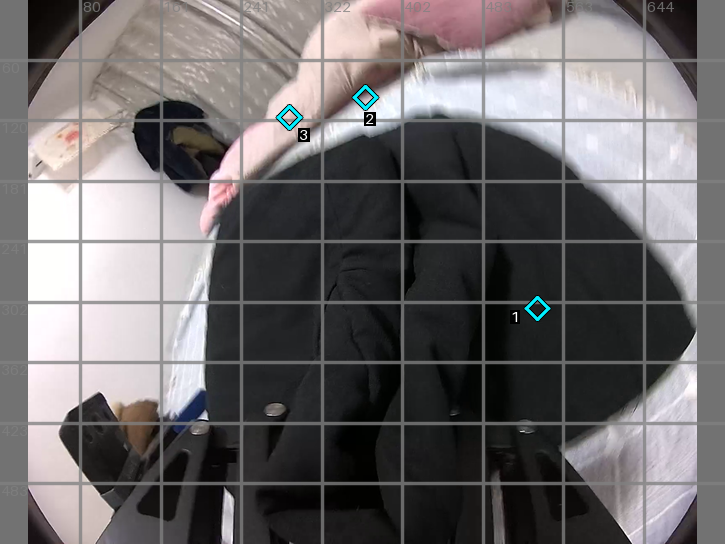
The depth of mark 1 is 12.3 cm.
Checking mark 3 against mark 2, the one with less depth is mark 2.
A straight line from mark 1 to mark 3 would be 83.8 cm long.
